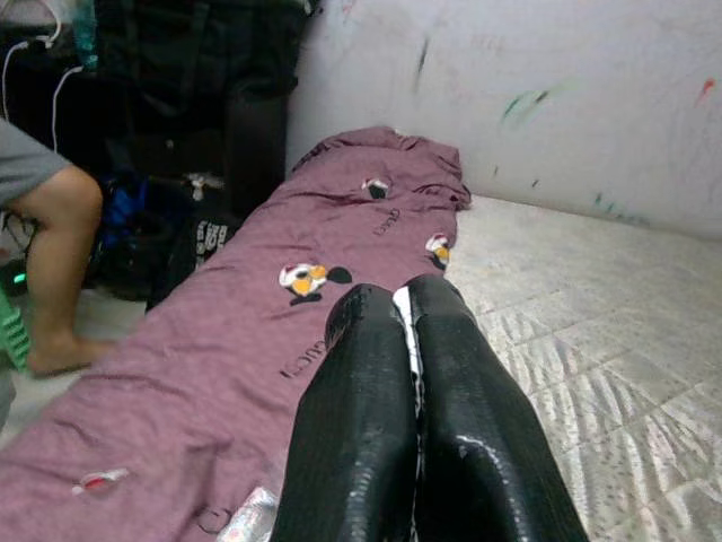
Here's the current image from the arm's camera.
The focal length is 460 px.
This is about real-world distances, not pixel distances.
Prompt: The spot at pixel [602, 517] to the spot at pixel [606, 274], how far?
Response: 62.3 centimeters

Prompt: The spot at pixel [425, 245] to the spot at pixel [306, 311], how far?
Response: 34.6 centimeters

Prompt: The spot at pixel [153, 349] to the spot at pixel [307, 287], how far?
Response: 27.1 centimeters

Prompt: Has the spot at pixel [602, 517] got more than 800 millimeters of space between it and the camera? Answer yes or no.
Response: no

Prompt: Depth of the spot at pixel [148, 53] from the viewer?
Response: 101.4 centimeters

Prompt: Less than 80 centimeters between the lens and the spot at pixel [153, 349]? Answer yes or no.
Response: yes

